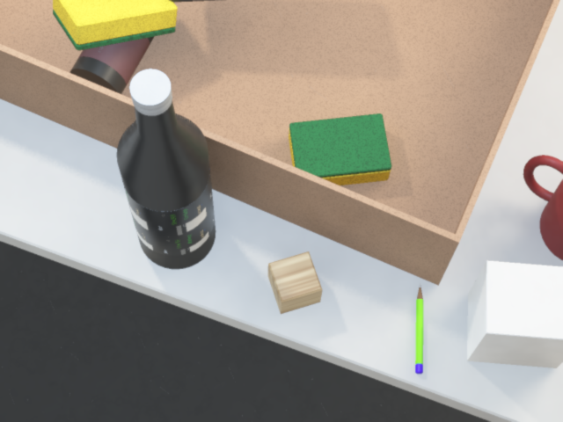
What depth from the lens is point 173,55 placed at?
117.5 centimetres

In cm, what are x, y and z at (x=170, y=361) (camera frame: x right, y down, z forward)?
(-17.8, 24.2, 179.9)

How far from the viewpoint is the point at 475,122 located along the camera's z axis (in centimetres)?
115.3

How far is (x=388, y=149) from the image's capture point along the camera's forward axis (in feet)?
3.62

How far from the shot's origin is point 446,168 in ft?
3.72

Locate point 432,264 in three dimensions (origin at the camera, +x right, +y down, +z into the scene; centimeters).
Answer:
(14.1, 5.0, 104.8)

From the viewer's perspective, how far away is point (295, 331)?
106.9 cm

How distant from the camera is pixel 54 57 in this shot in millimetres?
1172

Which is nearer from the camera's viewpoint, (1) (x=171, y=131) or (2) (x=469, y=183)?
(1) (x=171, y=131)

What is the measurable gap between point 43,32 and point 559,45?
54.6 centimetres

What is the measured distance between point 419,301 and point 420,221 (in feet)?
0.39

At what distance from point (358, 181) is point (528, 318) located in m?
0.23

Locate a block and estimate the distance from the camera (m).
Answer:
(295, 282), 1.045 m

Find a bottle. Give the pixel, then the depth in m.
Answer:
(166, 177), 0.904 m

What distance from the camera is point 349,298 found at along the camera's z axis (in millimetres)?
1083

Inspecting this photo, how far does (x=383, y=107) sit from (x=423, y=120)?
1.71 inches

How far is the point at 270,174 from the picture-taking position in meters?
1.02

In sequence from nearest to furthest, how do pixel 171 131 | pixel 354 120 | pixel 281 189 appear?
pixel 171 131
pixel 281 189
pixel 354 120
